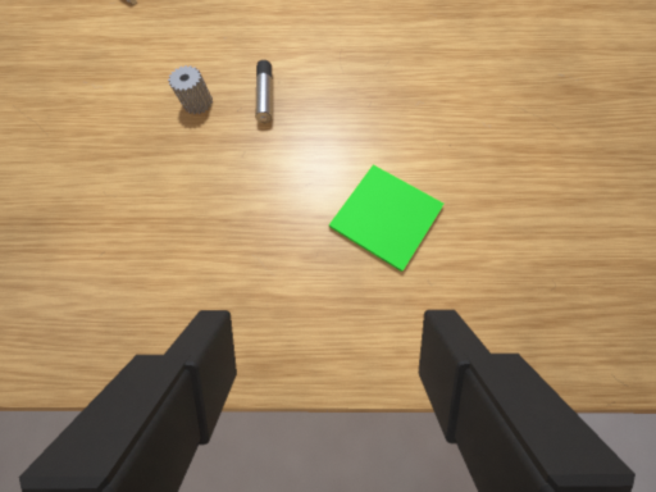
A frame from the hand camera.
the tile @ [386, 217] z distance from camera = 16.9 cm.
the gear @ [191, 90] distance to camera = 18.3 cm.
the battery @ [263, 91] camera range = 19.1 cm.
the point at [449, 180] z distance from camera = 18.0 cm.
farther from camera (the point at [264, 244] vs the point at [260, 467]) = The point at [260, 467].
